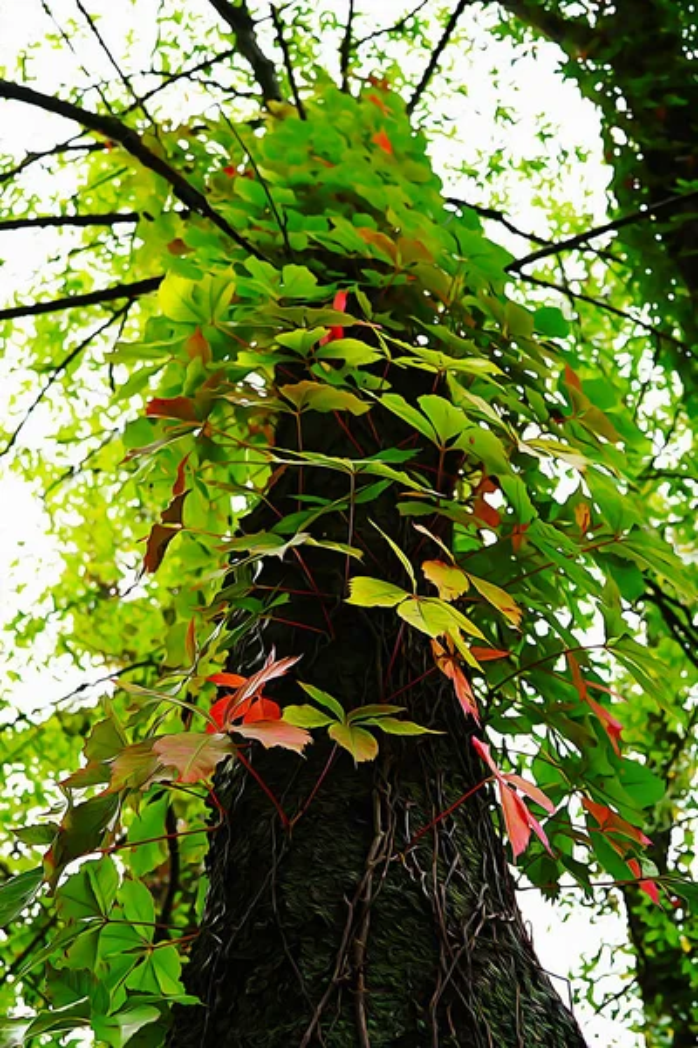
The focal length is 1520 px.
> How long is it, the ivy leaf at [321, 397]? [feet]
0.3 ft, roughly.
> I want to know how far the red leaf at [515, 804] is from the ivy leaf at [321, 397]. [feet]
About 1.8 ft apart.
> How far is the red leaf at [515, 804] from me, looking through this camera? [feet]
I'd say 4.6 ft.
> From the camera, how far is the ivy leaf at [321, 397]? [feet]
5.6 ft or so.
